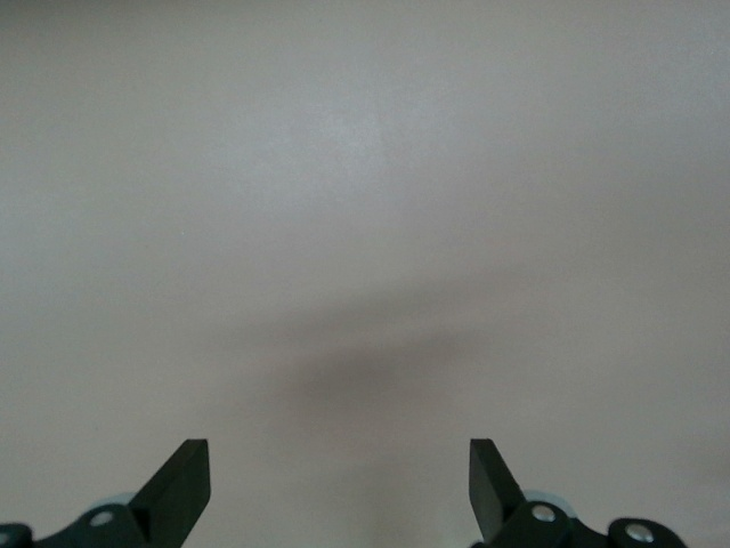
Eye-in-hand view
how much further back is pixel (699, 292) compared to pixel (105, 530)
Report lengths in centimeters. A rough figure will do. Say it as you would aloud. forty-eight centimetres
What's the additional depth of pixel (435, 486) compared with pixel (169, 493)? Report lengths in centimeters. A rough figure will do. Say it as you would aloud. fifty centimetres
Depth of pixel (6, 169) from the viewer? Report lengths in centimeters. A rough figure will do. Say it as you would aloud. fifty-three centimetres
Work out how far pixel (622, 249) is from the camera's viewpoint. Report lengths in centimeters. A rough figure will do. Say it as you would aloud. fifty-seven centimetres
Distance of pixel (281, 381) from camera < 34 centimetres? nope
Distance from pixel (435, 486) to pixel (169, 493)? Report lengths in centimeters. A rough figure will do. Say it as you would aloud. fifty-seven centimetres
